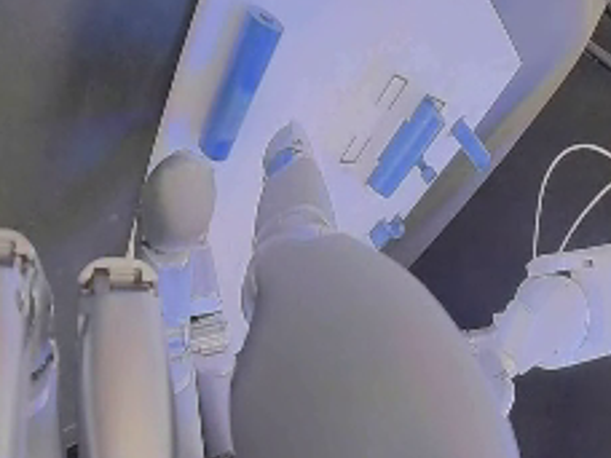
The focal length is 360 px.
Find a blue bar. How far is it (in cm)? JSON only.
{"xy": [424, 124], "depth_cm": 20.6}
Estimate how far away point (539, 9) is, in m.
0.262
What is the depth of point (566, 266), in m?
0.339
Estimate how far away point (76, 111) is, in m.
0.110
